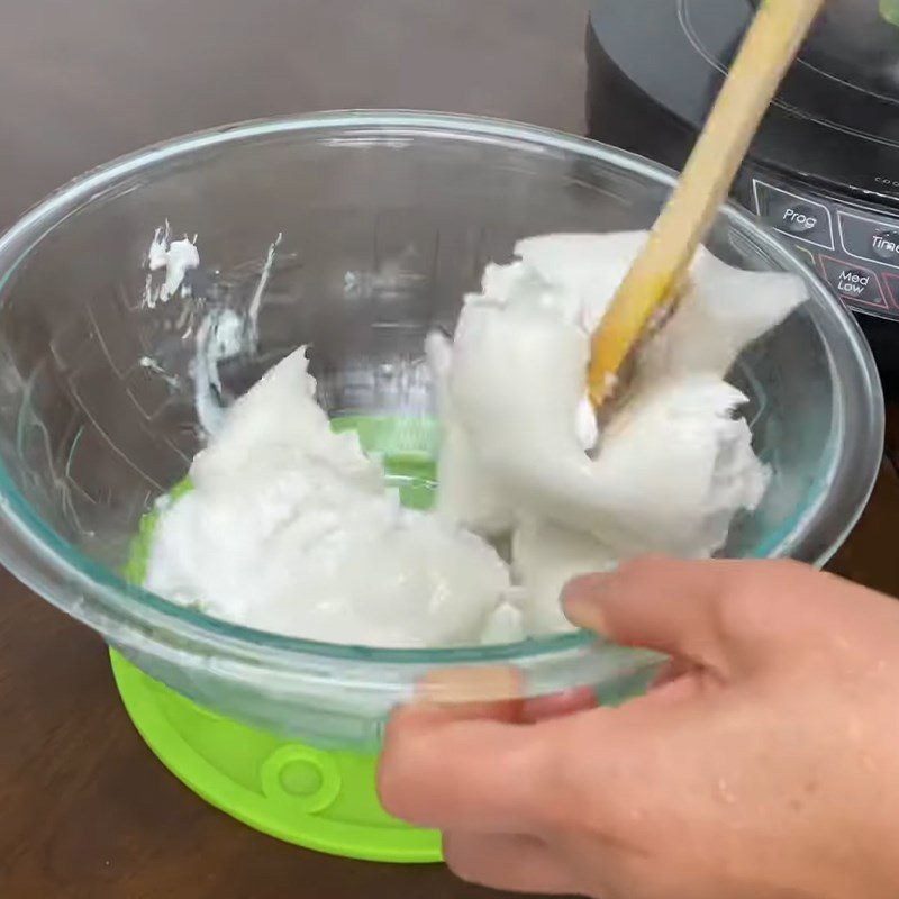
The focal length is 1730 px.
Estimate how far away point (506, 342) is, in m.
0.441
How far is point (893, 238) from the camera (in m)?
0.468
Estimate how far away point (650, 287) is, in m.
0.428
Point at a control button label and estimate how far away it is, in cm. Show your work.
Pixel: (793, 215)
Opposite edges: (753, 190), (833, 237)
Apparent size = sqrt((833 - 753)**2 + (237 - 190)**2) = 93 px
Actual size ~ 2.6 cm
Depth = focal length * actual size / apparent size = 1730 * 2.6 / 93 = 48.4 cm
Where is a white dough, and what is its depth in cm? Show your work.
Pixel: (497, 466)
Opposite edges: (151, 583), (802, 296)
Apparent size = sqrt((802 - 151)**2 + (583 - 296)**2) = 711 px
Actual size ~ 18.9 cm
Depth = focal length * actual size / apparent size = 1730 * 18.9 / 711 = 46.0 cm
